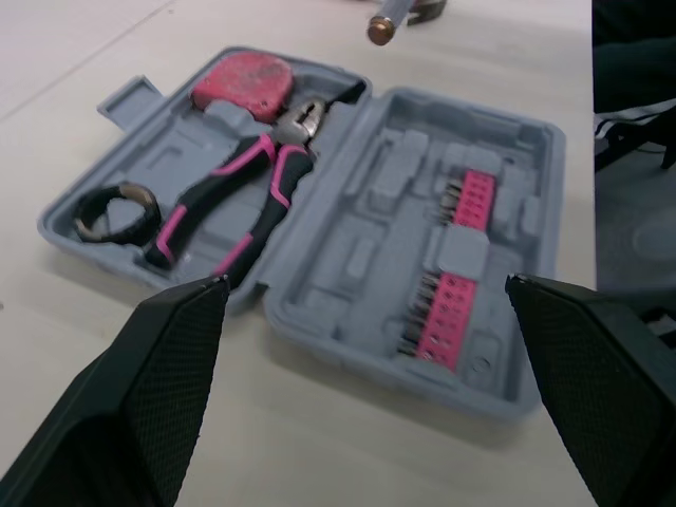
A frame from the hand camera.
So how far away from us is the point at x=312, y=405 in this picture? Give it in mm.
178 mm from the camera.
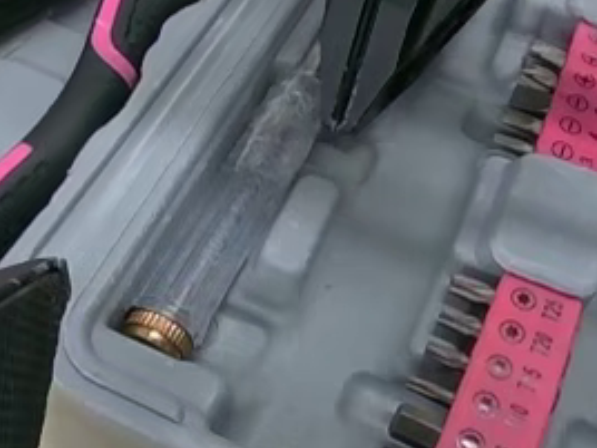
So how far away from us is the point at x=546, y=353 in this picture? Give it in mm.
161 mm from the camera.
